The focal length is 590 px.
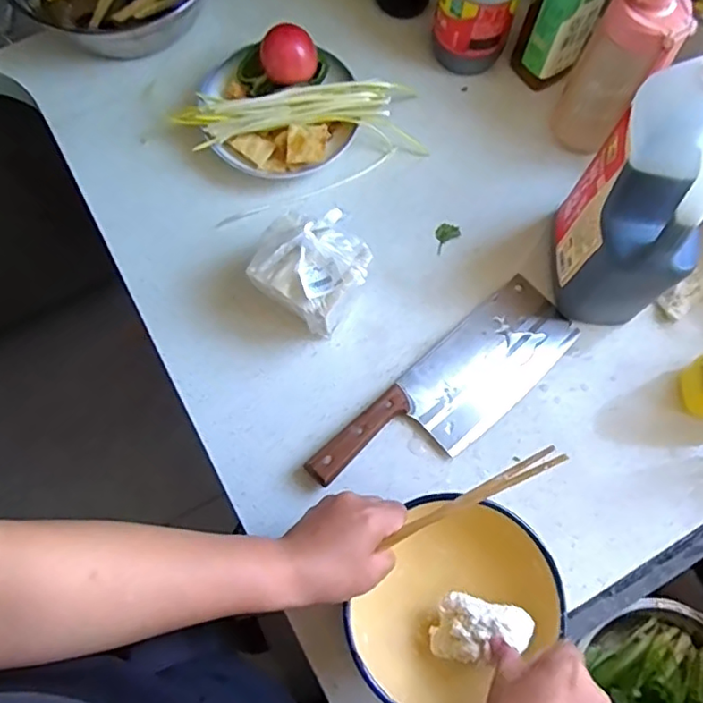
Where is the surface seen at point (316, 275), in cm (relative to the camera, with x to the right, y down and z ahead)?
(-3.1, -6.7, 52.4)

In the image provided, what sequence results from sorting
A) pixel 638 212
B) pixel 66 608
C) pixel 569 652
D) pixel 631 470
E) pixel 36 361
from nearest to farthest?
pixel 66 608, pixel 569 652, pixel 638 212, pixel 631 470, pixel 36 361

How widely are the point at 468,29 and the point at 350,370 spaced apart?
379 millimetres

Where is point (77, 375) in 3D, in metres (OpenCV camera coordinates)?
(-0.686, 0.059, 1.475)

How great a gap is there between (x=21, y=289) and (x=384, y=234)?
3.195 feet

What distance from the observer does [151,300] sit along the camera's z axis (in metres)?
0.604

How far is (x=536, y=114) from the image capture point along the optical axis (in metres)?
0.675

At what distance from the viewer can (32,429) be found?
149.6 centimetres

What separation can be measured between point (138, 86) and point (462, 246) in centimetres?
41.6

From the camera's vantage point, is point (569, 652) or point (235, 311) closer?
point (569, 652)

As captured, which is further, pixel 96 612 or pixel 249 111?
pixel 249 111

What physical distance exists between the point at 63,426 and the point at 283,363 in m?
1.149

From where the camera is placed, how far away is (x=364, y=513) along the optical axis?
437 mm

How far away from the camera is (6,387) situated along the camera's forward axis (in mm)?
1419

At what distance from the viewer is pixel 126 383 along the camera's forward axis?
151.6 centimetres

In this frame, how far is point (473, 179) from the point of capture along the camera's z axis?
0.650 m

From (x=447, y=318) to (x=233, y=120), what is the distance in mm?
300

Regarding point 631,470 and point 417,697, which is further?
point 631,470

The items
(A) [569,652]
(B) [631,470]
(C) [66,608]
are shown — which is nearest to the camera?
(C) [66,608]

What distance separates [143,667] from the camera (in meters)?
0.368

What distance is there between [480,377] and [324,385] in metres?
0.155

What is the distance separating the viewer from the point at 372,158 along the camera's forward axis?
0.641 meters

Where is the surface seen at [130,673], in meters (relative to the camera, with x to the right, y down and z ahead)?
(-0.135, 0.195, 0.359)
